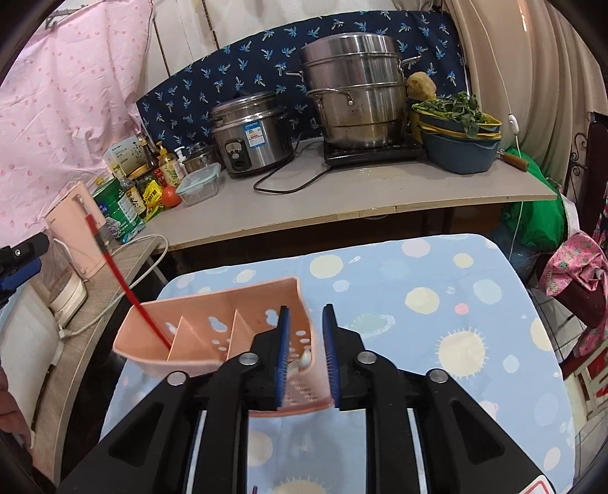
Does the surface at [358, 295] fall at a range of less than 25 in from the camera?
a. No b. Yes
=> b
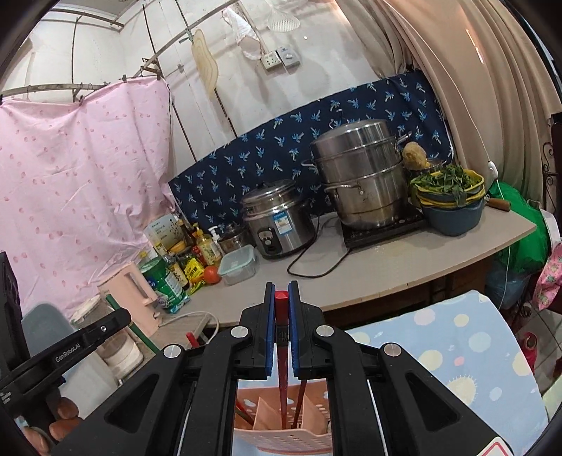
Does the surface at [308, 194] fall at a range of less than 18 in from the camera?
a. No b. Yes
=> a
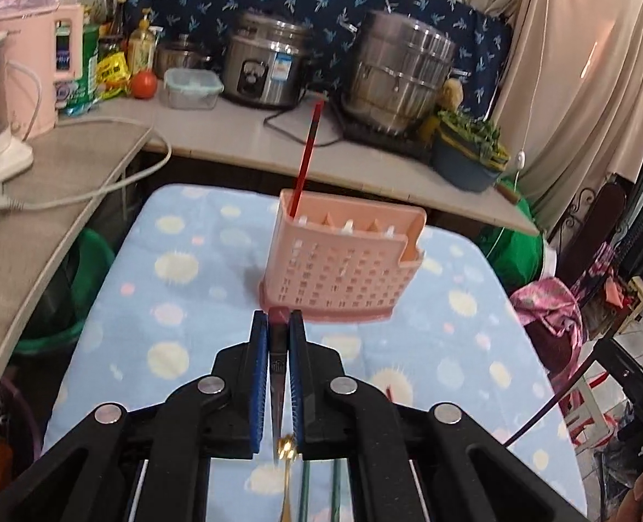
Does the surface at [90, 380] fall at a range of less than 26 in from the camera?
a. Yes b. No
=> a
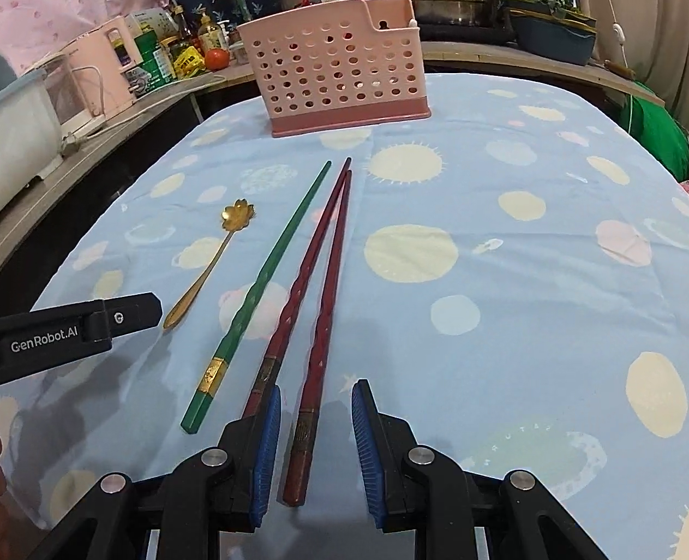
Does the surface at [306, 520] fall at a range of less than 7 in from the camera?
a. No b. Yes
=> b
